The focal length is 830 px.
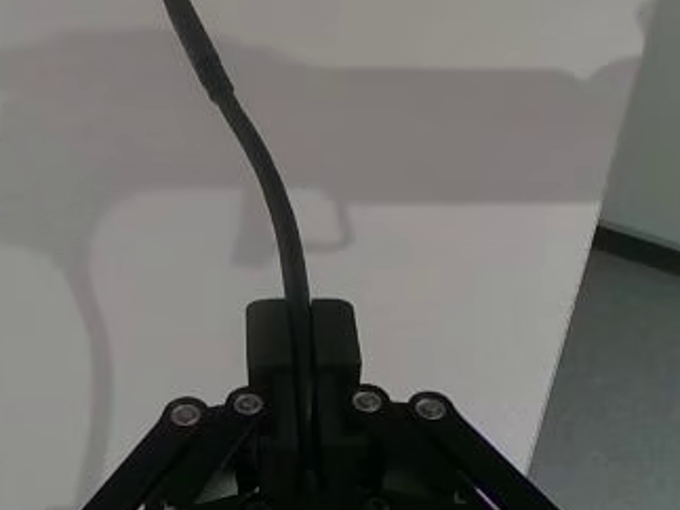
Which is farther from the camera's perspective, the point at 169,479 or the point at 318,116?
the point at 318,116

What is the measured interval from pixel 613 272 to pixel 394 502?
1.35 m

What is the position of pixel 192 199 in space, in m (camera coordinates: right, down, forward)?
(-0.051, -0.019, 0.285)

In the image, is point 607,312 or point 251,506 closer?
point 251,506

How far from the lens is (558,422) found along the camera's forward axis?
1250 millimetres

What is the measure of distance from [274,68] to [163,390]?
0.14 m

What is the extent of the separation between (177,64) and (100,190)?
66 millimetres

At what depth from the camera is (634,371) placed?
1307 millimetres

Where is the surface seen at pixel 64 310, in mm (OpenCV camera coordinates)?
(-87, 18, 257)

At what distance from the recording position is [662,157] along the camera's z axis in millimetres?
1190

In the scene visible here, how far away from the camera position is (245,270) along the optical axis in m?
0.27

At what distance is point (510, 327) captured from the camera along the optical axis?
27.8 centimetres

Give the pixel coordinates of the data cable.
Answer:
[266, 180]

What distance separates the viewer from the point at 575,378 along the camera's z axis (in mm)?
1291

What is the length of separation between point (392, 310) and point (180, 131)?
0.335 feet

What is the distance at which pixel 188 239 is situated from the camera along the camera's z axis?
277 mm

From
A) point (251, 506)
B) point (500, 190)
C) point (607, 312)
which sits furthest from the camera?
point (607, 312)

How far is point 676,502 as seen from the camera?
1.21 metres
